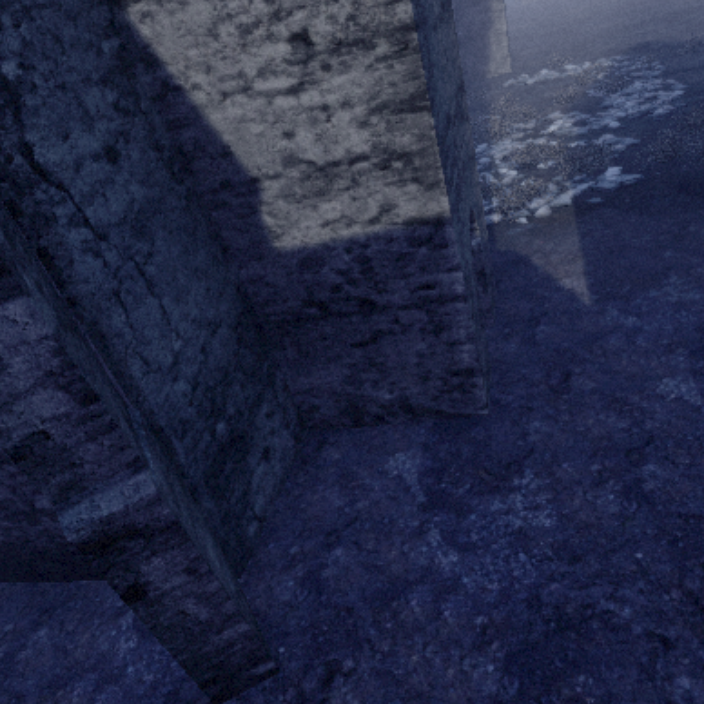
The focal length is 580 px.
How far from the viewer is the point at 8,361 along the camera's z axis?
11.1ft

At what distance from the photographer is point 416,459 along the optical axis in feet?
22.3

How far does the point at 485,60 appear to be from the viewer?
29770mm

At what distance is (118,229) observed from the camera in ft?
17.1

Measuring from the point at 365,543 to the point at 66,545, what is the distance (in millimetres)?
3281

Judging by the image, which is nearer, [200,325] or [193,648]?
[193,648]

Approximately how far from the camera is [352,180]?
6049 mm

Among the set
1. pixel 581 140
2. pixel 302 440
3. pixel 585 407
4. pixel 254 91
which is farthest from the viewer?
pixel 581 140

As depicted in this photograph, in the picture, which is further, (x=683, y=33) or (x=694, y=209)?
(x=683, y=33)

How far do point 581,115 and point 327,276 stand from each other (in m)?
15.1

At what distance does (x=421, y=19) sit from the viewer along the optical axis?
18.5ft

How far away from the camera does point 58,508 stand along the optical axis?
12.2 feet

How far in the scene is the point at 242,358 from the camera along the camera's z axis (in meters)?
6.68

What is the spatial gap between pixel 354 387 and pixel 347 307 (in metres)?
1.12

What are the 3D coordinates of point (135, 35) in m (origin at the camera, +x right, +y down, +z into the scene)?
(-1.93, -2.79, 5.85)

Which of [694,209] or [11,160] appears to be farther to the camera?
[694,209]

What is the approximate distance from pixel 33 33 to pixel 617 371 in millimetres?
6647

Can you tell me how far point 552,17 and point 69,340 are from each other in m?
51.7

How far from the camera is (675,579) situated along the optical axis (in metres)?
4.49

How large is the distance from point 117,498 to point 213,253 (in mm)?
3353

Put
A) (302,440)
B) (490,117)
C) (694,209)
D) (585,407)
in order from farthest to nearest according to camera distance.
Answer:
(490,117)
(694,209)
(302,440)
(585,407)

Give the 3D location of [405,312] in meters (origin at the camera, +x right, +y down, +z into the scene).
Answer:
(0.63, -0.40, 6.68)

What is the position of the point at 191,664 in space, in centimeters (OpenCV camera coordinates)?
(-129, 253, 445)
